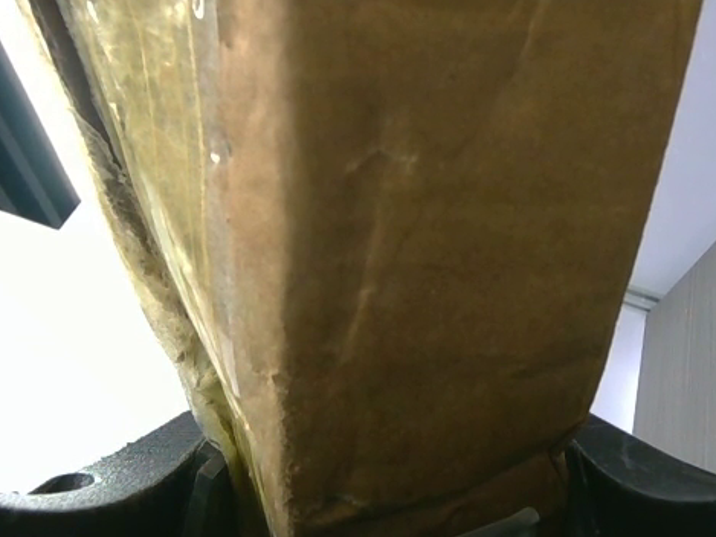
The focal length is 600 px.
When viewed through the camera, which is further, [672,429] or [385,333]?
[672,429]

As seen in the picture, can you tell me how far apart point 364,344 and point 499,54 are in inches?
1.34

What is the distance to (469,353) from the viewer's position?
7.3 centimetres

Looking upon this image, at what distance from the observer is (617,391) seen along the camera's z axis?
87.0 centimetres

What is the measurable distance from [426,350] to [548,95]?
32 mm

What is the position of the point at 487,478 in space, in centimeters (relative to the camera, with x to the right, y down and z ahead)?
(1.8, 2.9, 7.9)

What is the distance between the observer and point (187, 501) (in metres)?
0.077

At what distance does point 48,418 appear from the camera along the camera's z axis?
827 mm

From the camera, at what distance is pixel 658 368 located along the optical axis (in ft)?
2.610

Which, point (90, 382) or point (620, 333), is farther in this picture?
point (620, 333)

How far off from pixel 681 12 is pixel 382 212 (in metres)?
0.039

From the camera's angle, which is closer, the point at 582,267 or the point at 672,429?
the point at 582,267

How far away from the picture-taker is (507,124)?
6.4 centimetres

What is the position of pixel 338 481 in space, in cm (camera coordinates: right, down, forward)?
(-0.2, 2.6, 7.3)

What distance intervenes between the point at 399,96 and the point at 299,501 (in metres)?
0.048

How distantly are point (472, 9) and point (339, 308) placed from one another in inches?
1.30

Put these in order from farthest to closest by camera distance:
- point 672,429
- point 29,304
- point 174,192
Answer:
point 29,304, point 672,429, point 174,192

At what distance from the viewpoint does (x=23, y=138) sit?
2246 mm

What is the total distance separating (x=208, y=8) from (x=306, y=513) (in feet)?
0.188

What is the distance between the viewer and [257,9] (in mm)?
56

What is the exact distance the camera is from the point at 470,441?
0.077 meters

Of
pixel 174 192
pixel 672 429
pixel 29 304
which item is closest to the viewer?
pixel 174 192

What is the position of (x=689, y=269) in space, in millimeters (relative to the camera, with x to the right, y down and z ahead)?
(491, 0, 850)
